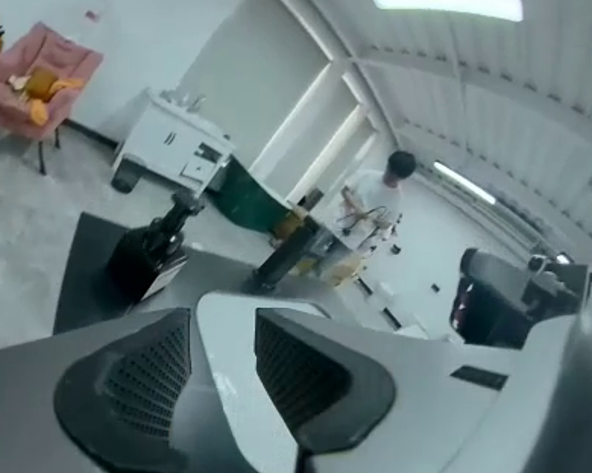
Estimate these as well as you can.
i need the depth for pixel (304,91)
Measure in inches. ~114.3 inches
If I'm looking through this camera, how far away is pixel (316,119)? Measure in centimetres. ~327.6 centimetres
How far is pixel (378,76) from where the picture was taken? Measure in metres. ~3.036 metres
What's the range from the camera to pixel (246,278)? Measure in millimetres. ~500 millimetres
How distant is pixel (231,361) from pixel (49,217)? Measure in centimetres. ~137.8 centimetres
